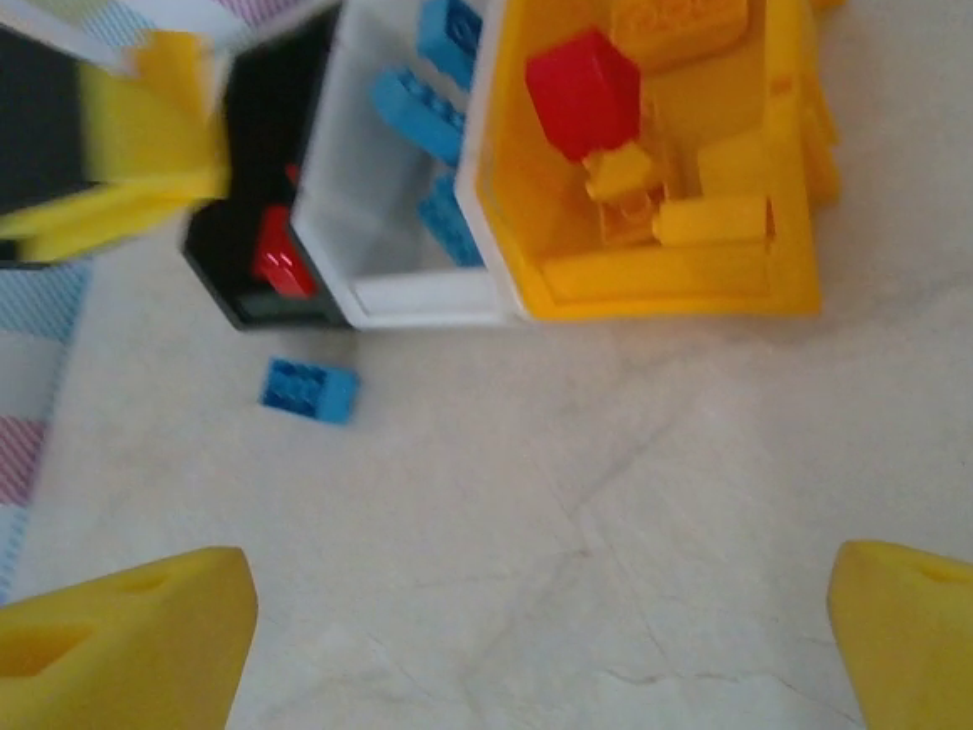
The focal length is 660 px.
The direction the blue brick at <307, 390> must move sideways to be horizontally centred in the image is right.
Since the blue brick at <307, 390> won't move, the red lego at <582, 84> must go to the left in the image to meet it.
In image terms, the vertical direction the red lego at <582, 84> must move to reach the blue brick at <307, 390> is down.
